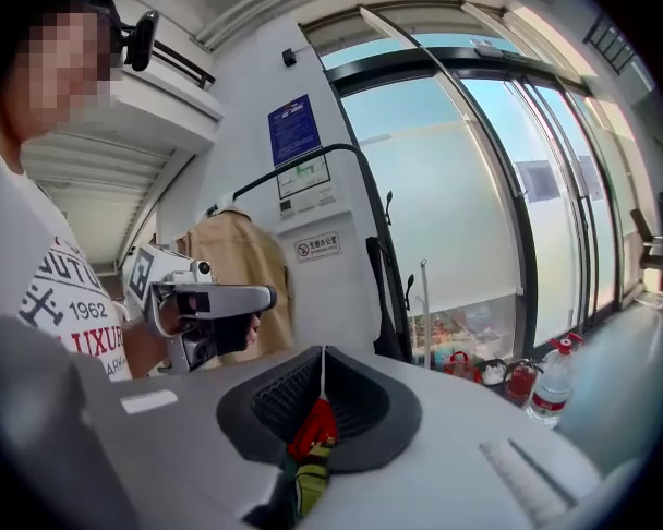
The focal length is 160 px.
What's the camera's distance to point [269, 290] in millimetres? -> 153 millimeters.
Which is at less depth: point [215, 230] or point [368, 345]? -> Point [215, 230].
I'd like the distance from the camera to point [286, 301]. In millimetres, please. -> 846 millimeters.
